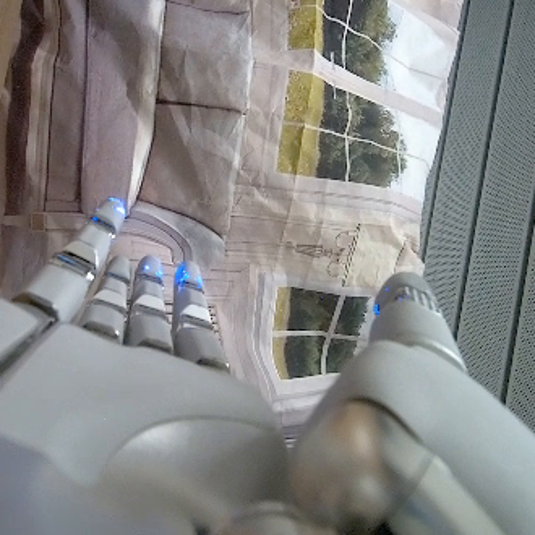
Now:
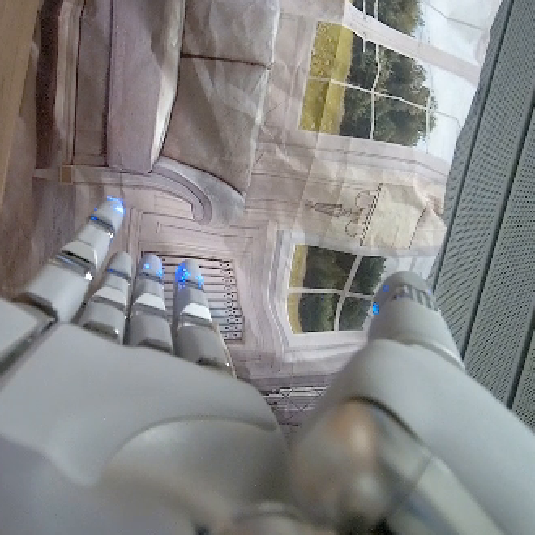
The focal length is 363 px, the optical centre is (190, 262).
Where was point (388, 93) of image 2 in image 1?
[360, 137]
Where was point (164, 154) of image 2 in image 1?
[141, 199]
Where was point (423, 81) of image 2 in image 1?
[392, 126]
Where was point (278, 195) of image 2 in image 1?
[258, 237]
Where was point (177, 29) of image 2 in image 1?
[153, 77]
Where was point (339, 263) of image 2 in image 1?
[322, 304]
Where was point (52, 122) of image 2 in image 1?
[23, 168]
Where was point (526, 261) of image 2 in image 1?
[496, 297]
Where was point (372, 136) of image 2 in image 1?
[347, 178]
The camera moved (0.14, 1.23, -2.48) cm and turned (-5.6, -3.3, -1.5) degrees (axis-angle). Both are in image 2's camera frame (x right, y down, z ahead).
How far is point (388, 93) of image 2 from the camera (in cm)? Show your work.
In image 1: (360, 137)
Lens distortion: small, but non-square pixels can throw off triangulation
Estimated depth ≈ 61.3 cm
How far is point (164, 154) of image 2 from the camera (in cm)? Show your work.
In image 1: (141, 199)
Lens distortion: small, but non-square pixels can throw off triangulation
Estimated depth ≈ 60.8 cm
